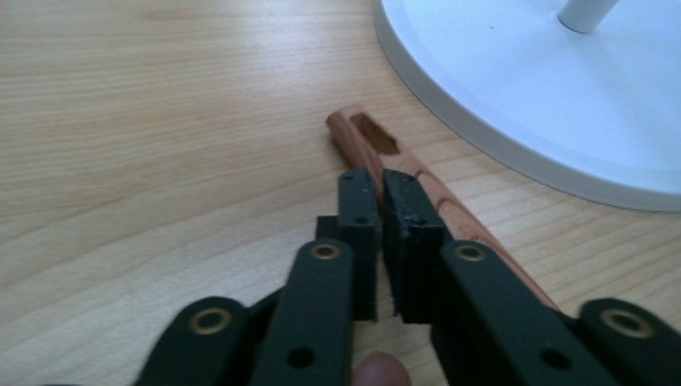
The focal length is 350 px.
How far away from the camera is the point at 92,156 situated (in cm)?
11.7

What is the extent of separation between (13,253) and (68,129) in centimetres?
4.5

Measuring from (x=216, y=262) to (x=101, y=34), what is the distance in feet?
0.382

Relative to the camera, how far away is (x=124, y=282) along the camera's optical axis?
98mm

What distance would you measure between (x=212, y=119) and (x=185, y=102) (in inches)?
0.55

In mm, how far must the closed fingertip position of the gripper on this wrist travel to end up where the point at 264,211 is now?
35

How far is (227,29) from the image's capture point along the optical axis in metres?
0.157

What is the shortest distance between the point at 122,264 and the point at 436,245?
0.088 m

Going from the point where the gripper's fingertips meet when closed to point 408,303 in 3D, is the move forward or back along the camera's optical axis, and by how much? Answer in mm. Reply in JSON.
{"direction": "back", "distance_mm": 32}

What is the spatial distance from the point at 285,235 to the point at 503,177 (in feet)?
0.283

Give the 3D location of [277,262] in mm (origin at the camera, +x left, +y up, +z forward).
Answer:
(19, -21, 106)

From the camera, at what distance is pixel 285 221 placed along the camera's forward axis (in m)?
0.113

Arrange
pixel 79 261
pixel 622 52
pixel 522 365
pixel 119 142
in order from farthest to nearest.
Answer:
1. pixel 622 52
2. pixel 119 142
3. pixel 79 261
4. pixel 522 365

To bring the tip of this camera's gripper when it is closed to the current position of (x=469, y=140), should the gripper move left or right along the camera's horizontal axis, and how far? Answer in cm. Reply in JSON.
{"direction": "right", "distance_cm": 4.2}

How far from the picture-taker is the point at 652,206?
0.133m

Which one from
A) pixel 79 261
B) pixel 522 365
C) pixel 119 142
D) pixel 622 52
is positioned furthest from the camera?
pixel 622 52

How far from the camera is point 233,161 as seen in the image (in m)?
0.122

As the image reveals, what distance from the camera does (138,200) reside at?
11.1cm

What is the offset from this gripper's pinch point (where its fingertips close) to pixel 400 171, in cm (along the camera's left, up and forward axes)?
(-0.7, 0.8, -1.3)

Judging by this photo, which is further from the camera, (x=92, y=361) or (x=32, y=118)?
(x=32, y=118)

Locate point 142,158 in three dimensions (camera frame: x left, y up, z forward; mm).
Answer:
(68, 12, 119)

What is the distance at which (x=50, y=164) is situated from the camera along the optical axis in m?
0.114

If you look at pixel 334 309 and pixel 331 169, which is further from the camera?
pixel 331 169

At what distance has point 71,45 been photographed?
0.141 meters

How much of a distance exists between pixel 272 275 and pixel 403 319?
0.139ft

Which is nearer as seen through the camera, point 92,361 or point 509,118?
point 92,361

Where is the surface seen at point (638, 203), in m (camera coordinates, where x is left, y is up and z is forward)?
(-0.114, -0.004, 0.132)
